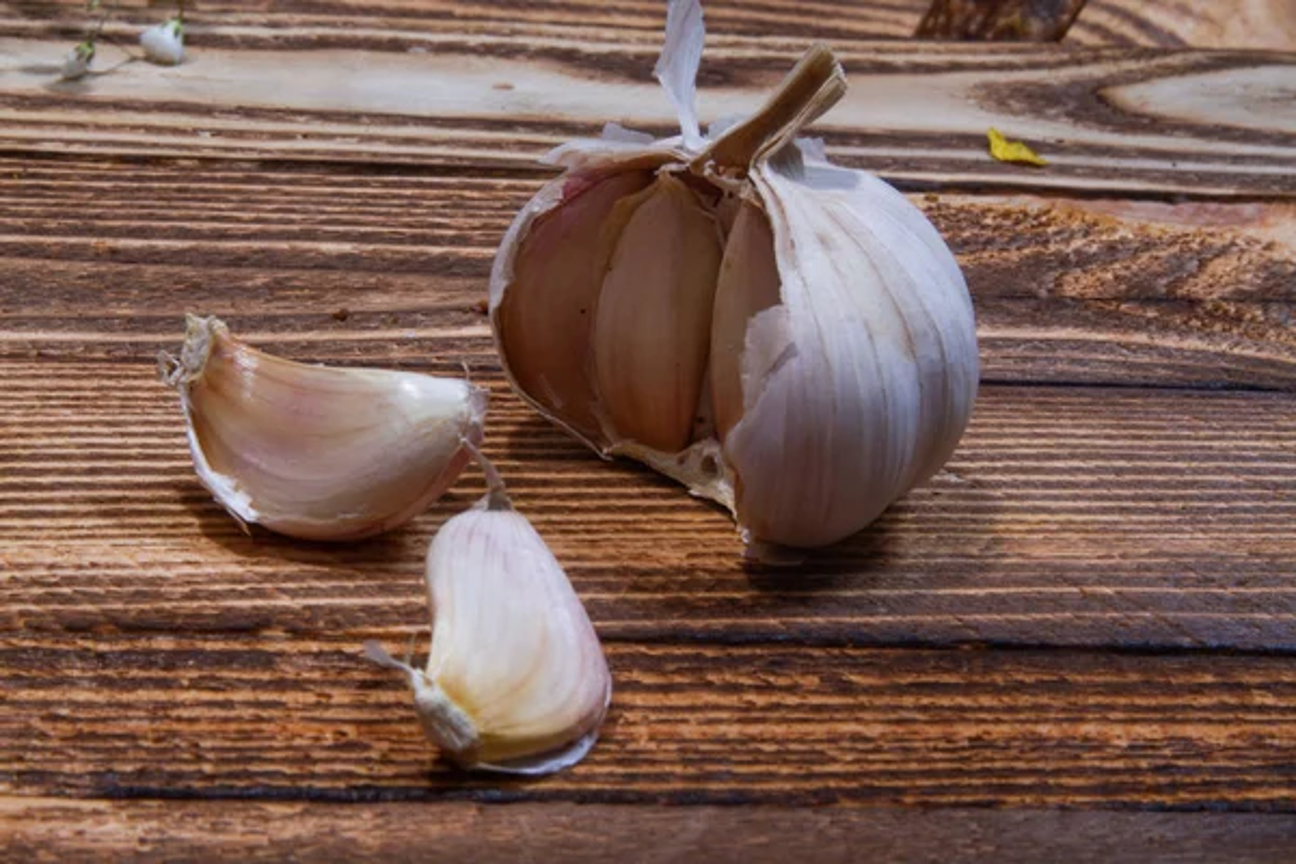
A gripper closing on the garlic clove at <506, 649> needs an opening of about 2.2 cm.
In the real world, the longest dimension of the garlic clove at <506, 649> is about 3.2 cm.
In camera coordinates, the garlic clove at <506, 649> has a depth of 25.2 cm.
